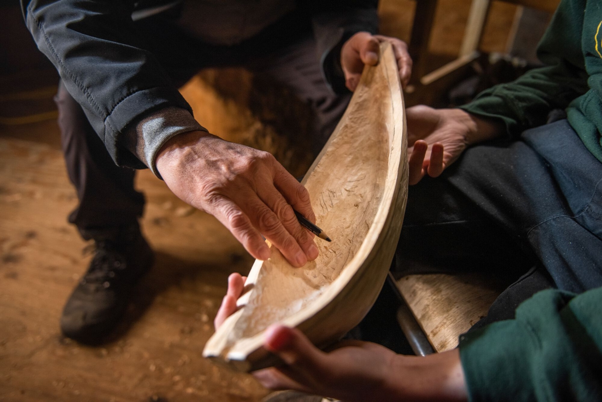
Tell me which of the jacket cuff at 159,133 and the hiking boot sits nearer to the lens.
jacket cuff
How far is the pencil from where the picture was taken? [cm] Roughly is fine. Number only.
53
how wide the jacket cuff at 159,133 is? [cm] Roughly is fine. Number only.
8
